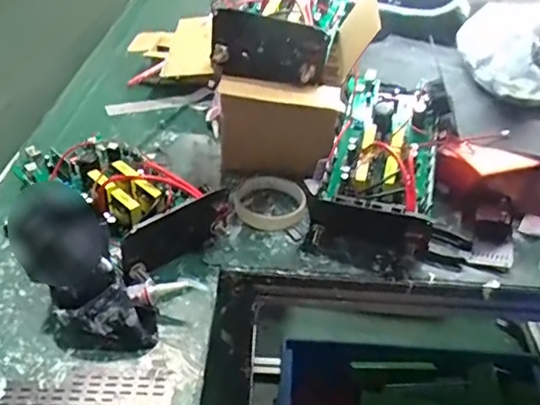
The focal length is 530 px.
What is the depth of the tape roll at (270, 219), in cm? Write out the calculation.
Opposite edges: (232, 201), (306, 201)
Actual size ~ 9.1 cm
Size in pixels = 306 - 232 = 74 px
Distance = focal length * actual size / size in pixels = 530 * 9.1 / 74 = 65.2 cm
